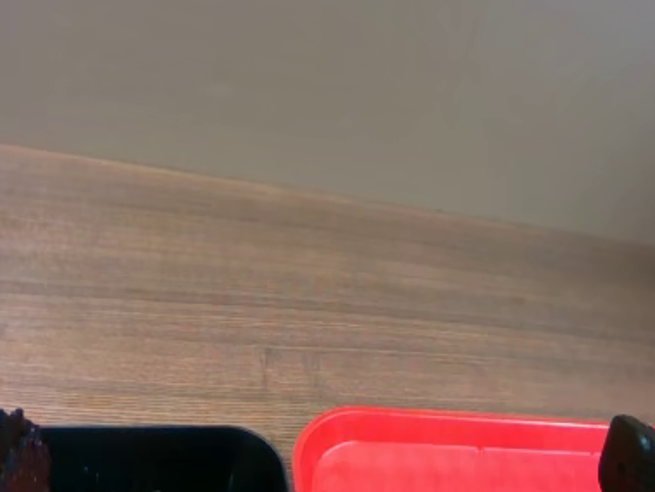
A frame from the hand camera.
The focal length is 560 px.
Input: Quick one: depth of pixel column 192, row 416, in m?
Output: approx. 0.317 meters
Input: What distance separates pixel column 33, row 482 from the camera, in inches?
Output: approx. 3.6 inches
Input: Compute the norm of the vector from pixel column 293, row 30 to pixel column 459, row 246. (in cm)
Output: approx. 28.2 centimeters
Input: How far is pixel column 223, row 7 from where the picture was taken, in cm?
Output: approx. 52.7 centimeters
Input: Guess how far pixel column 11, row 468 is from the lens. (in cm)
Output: approx. 8.5 centimeters
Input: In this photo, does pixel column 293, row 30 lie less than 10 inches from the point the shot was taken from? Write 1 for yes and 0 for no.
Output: 0
